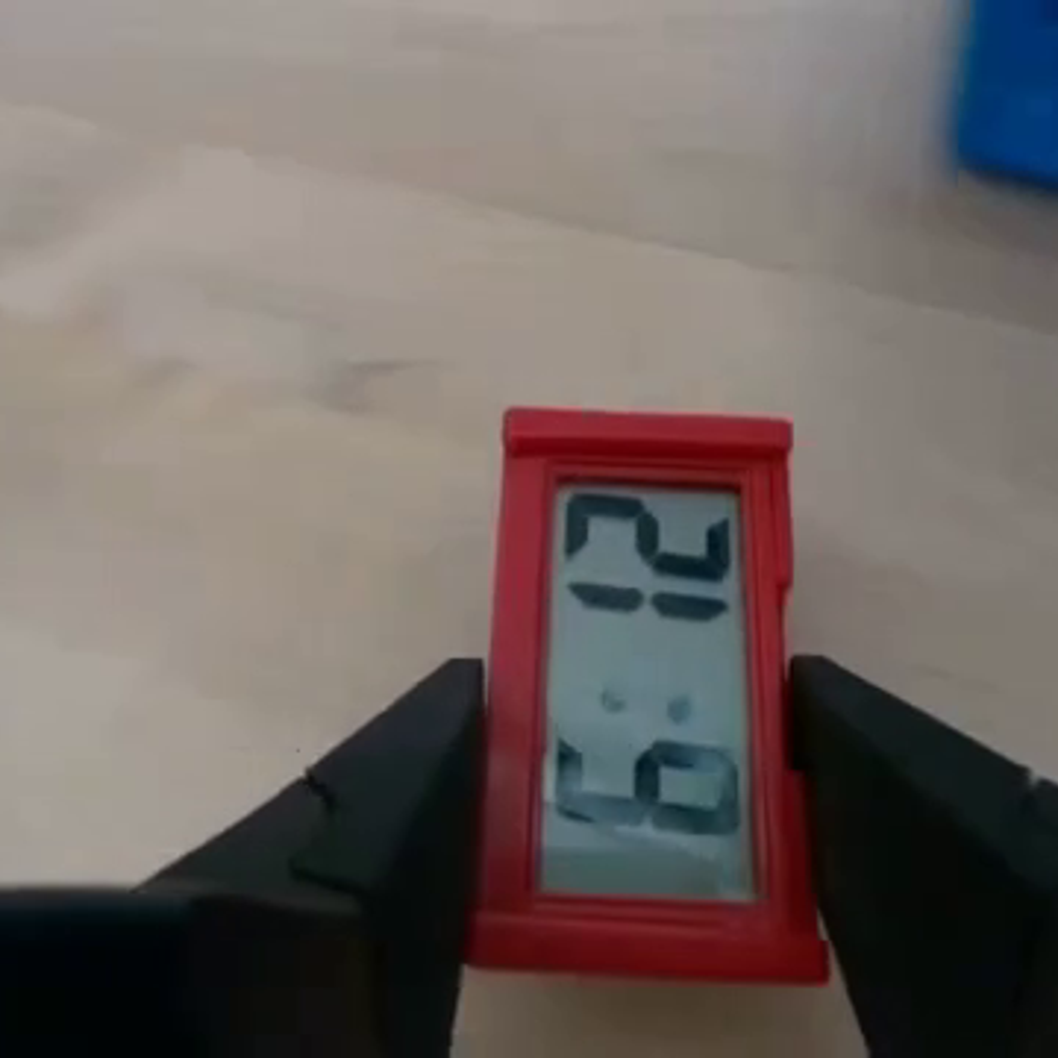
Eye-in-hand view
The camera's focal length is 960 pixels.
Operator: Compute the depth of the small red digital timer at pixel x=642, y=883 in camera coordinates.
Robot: approx. 9.6 centimetres
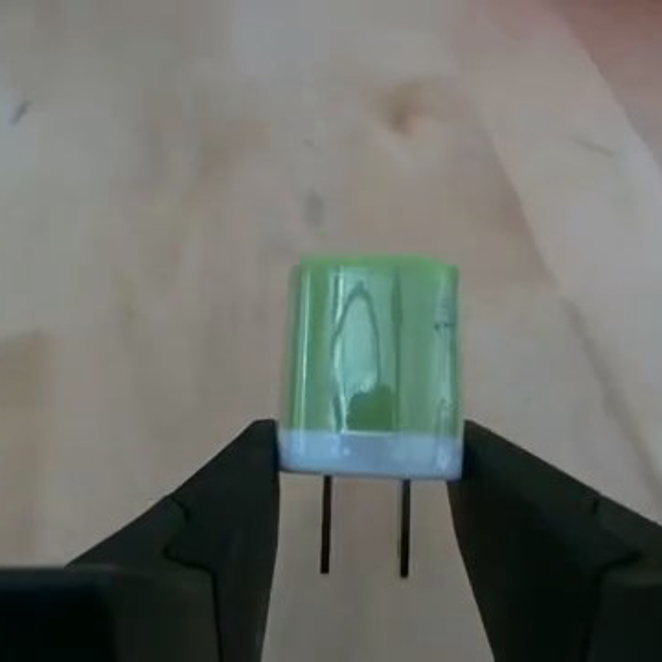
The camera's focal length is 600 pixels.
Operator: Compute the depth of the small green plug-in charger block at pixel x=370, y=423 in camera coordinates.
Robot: approx. 8.6 centimetres
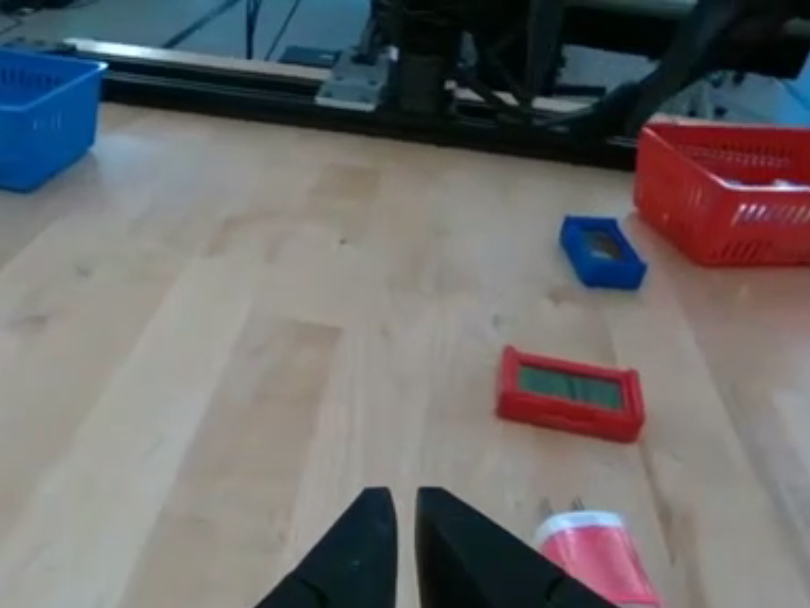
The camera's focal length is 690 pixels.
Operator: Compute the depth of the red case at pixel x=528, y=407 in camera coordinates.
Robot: approx. 30.0 centimetres
